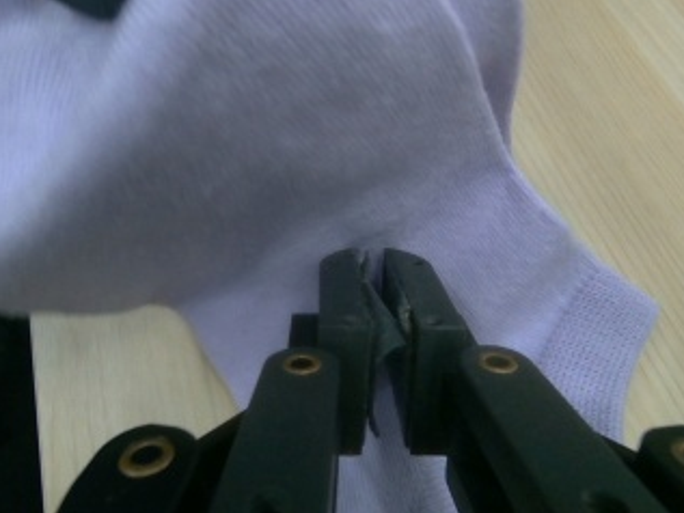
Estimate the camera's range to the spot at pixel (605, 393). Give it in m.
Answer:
~0.108 m.
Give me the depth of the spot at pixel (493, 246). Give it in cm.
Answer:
~10.0 cm.
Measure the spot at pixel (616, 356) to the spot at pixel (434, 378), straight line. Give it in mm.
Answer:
~65 mm.
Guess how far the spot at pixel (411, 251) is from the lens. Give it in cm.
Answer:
~10.2 cm.
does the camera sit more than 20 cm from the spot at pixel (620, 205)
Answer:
No.
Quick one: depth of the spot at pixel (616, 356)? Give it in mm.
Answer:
~112 mm.
